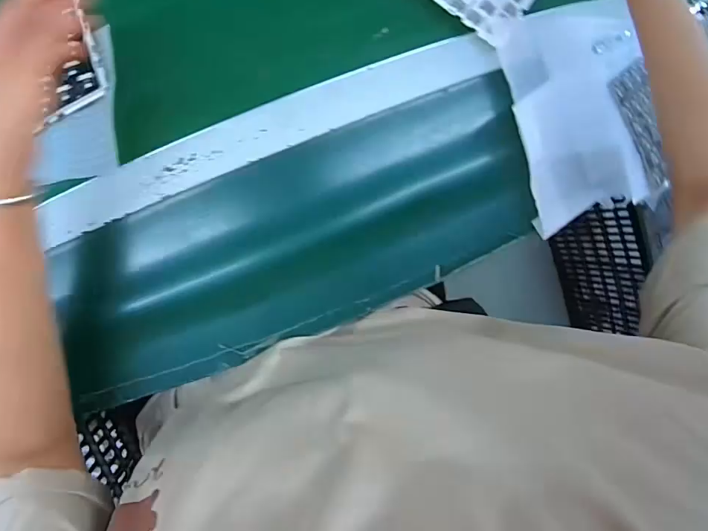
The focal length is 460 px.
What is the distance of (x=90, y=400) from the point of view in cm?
33.2

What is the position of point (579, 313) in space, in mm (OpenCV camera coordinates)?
(656, 146, 1190)

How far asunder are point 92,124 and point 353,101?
22.2 centimetres

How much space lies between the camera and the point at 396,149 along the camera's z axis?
39.9cm

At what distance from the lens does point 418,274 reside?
38.4 cm

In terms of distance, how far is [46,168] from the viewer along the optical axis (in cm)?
31.3

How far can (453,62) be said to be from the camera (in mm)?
374

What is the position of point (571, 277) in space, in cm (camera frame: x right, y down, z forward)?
(61.6, 4.5, 117.2)

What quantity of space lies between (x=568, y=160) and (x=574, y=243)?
0.806m

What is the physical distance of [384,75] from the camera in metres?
0.367

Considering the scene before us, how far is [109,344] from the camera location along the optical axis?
34.8cm

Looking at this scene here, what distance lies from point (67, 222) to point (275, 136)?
191 mm

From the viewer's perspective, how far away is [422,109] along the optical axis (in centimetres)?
40.5

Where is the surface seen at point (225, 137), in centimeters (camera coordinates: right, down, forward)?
(-10.3, -10.5, 35.1)

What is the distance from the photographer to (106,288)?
13.85 inches
